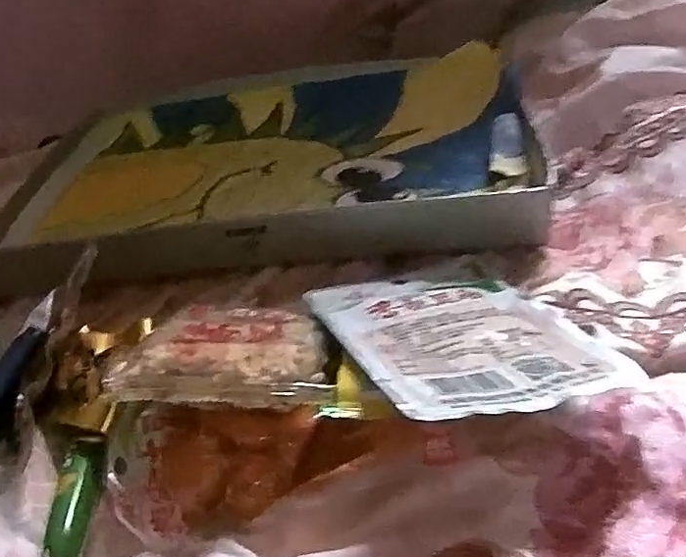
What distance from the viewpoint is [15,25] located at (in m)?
0.73

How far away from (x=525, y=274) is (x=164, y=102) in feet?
1.29

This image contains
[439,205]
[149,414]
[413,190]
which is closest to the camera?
[149,414]

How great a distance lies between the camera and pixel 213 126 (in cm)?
62.3

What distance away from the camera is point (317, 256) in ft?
1.35

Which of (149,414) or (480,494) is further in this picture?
(149,414)

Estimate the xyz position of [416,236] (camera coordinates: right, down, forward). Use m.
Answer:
(0.040, -0.023, 0.400)

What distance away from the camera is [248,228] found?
15.92 inches

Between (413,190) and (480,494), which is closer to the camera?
(480,494)

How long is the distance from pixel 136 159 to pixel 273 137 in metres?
0.12

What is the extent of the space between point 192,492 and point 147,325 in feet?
0.31

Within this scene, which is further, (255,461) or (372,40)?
(372,40)

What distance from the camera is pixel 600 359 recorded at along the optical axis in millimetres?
281

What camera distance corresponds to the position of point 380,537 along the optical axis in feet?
0.85

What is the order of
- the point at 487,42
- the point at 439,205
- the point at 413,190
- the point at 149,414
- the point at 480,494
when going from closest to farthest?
the point at 480,494
the point at 149,414
the point at 439,205
the point at 413,190
the point at 487,42

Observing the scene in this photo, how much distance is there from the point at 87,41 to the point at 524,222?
1.936 feet

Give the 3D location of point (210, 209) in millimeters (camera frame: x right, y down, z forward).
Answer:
(-89, -48, 493)

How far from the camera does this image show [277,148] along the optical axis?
56.5cm

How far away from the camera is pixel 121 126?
0.64m

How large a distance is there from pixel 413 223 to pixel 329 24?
0.48m

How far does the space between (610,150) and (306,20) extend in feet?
1.43

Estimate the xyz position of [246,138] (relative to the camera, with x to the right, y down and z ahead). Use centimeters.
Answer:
(-7.8, -11.6, 59.2)

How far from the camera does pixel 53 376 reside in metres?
0.34
